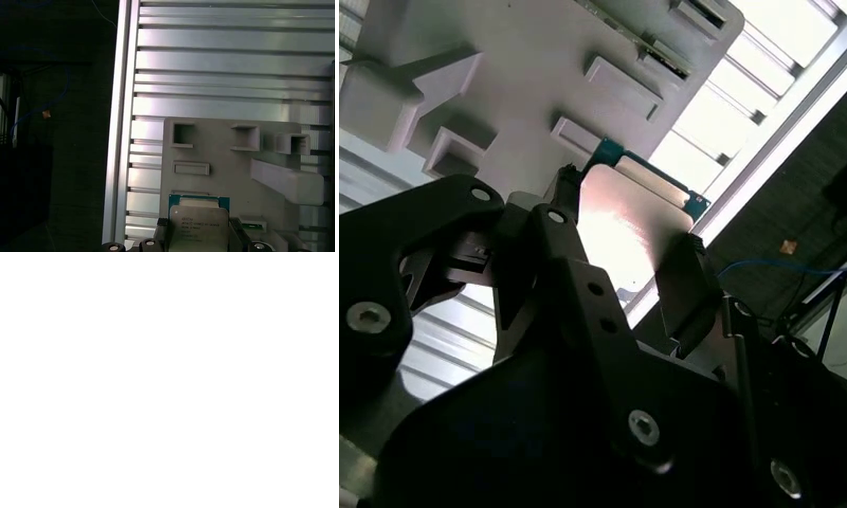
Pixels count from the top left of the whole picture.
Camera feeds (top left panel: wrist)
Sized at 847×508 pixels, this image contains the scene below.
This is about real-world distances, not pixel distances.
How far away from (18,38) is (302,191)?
158.4cm

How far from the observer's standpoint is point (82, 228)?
3.776 feet

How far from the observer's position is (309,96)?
0.328 m

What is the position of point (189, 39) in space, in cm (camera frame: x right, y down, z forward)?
(3.6, -15.0, 34.6)

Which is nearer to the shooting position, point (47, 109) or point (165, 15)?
point (165, 15)

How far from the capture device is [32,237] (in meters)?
1.176

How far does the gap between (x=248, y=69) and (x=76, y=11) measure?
1256mm

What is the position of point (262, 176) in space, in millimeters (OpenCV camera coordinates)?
(129, 66, 281)

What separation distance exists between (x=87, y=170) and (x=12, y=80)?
638 millimetres

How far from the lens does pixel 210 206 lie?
13.2 centimetres

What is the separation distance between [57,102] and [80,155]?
13.17 inches

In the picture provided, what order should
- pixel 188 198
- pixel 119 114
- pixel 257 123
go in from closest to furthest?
1. pixel 188 198
2. pixel 257 123
3. pixel 119 114

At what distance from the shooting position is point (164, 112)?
0.345 metres

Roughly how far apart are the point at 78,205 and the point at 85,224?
0.356 ft

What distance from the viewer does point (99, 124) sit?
3.860 ft

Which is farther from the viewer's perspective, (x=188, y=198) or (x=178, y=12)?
(x=178, y=12)

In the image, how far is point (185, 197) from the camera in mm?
147

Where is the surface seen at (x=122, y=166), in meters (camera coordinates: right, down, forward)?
(-0.076, 0.063, 0.346)

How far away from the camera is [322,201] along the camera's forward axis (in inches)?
7.31

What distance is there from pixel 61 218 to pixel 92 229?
0.638 feet

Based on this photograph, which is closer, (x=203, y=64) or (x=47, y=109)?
(x=203, y=64)

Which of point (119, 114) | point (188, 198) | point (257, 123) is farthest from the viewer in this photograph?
point (119, 114)

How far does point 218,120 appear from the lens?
0.332m
